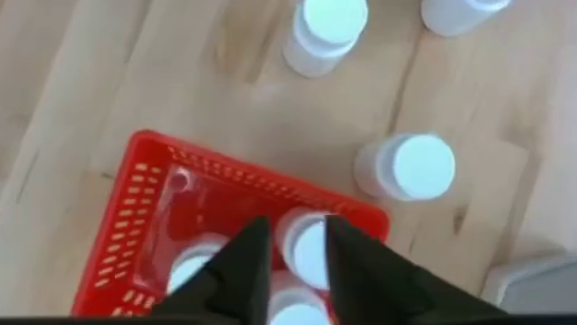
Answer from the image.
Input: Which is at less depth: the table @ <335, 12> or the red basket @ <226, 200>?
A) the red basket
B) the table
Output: B
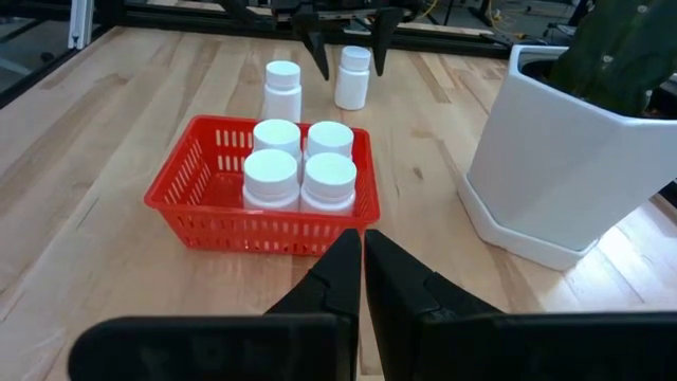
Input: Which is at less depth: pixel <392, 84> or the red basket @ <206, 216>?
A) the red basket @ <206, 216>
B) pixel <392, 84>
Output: A
